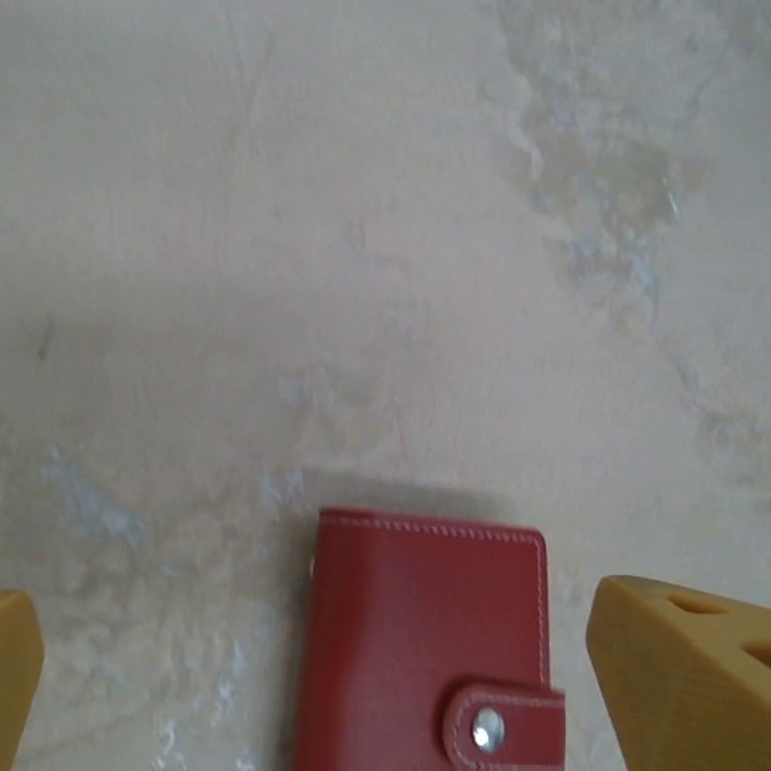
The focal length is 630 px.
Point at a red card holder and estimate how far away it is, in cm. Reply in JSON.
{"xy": [424, 657], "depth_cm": 16.3}
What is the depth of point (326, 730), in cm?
15.5
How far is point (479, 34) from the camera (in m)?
0.261
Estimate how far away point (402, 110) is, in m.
0.238
